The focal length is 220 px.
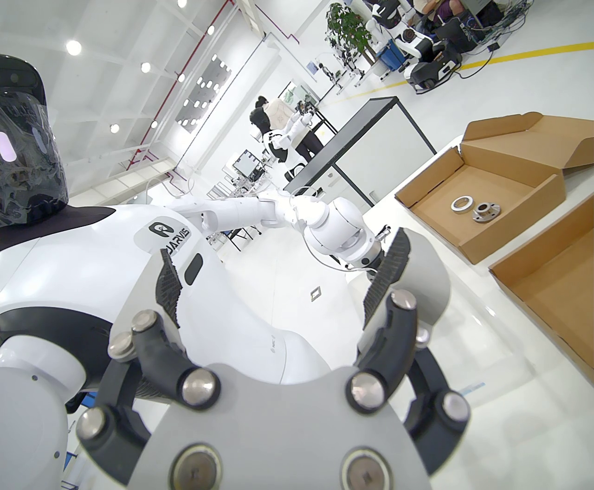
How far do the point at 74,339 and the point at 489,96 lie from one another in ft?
9.887

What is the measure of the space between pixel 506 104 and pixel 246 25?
4986mm

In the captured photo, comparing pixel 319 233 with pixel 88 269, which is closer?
pixel 88 269

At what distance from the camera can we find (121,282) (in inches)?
10.39

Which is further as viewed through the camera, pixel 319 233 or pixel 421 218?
pixel 421 218

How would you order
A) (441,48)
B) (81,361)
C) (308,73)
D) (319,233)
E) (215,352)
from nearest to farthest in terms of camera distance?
(81,361) < (215,352) < (319,233) < (441,48) < (308,73)

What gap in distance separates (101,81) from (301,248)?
435.7 centimetres

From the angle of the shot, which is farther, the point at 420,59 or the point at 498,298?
the point at 420,59

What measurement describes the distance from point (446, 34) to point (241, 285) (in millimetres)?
4547

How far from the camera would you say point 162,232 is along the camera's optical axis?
1.082ft

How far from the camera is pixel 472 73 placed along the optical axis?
228.5cm

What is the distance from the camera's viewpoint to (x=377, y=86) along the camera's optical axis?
152.55 inches

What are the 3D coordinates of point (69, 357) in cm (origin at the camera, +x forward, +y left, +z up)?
(23.9, 23.9, -13.2)

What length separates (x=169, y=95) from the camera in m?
4.942

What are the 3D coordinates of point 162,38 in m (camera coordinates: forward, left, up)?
(3.843, 2.210, 3.686)

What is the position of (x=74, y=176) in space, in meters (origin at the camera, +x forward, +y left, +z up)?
(4.146, 3.999, 1.221)

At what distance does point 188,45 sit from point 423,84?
4.610 metres

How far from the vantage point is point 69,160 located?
12.976 feet

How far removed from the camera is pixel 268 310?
2538 millimetres

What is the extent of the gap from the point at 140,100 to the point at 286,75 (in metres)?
3.020

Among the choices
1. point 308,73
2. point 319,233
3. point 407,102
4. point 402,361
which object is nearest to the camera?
point 402,361

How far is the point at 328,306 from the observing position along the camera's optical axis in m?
1.830

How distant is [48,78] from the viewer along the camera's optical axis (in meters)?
2.839
